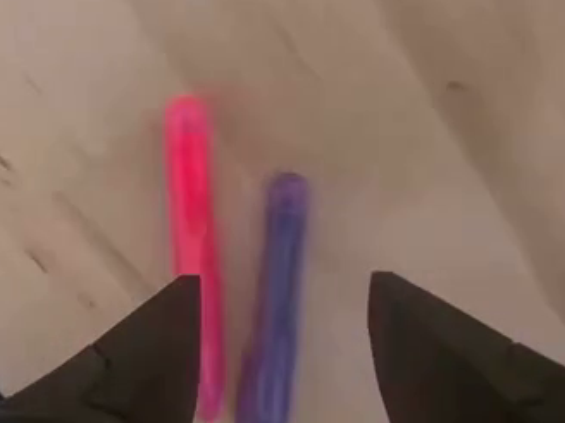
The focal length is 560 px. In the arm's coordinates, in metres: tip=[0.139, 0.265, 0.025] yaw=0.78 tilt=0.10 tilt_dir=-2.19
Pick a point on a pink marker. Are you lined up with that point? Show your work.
Pink marker: pixel (192, 239)
Where the gripper would land: (293, 225)
Offset right in the image ≈ -0.025 m
Offset up in the image ≈ -0.004 m
Image right, in the arm's axes = (cos(yaw), sin(yaw)) = (cos(0.78), sin(0.78)) = (0.711, 0.703)
Image up, in the arm's axes = (-sin(yaw), cos(yaw)) = (-0.703, 0.711)
Move = offset right * image right + offset up * image up = -0.025 * (0.711, 0.703) + (-0.004) * (-0.703, 0.711) = (-0.015, -0.020) m
Target = tip + move = (0.139, 0.265) + (-0.015, -0.020) = (0.124, 0.245) m
Length of the move = sqrt((-0.015)^2 + (-0.020)^2) = 0.025 m
Lined up (within 0.02 m)? 0.025 >= 0.02, so no
